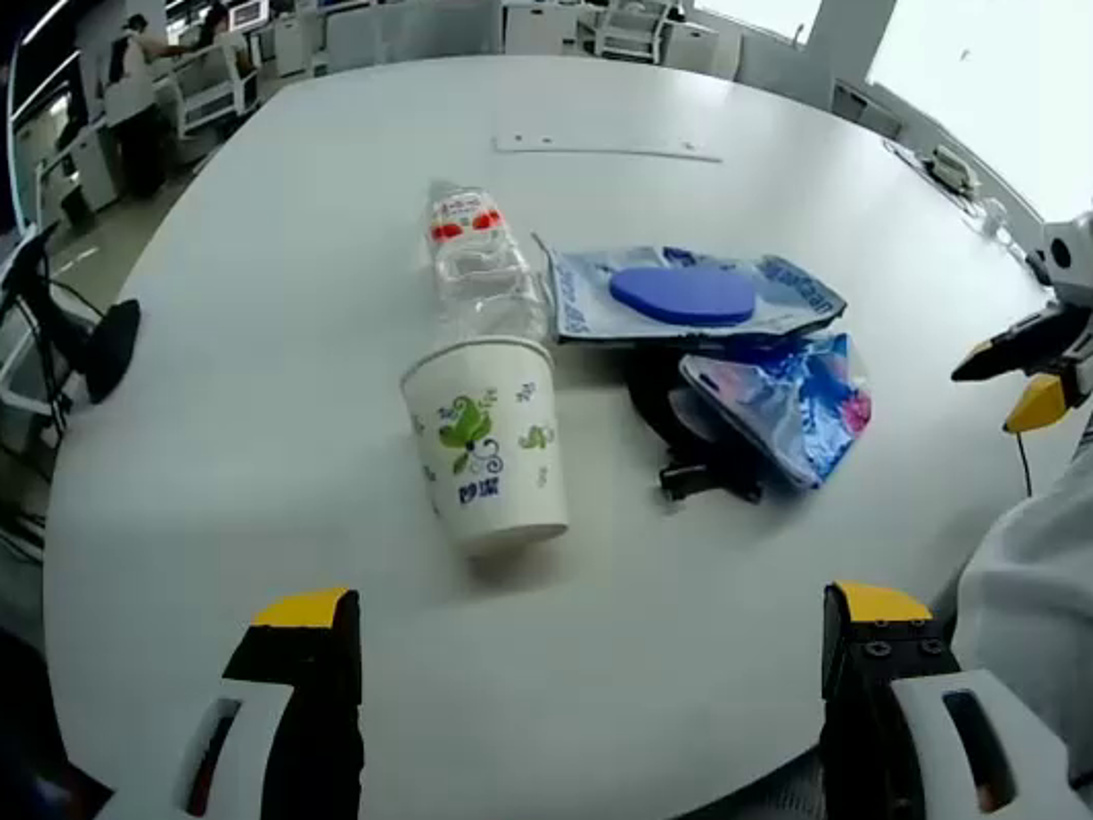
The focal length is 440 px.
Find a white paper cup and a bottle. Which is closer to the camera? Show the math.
White paper cup: at (481, 401), depth ~ 17.0 cm
Bottle: at (490, 288), depth ~ 22.8 cm
Compare the depths: 17.0 < 22.8
Answer: white paper cup
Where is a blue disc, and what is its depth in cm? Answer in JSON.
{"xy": [676, 294], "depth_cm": 27.8}
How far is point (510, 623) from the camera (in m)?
0.18
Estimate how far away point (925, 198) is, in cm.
74.2
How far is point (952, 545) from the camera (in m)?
0.23
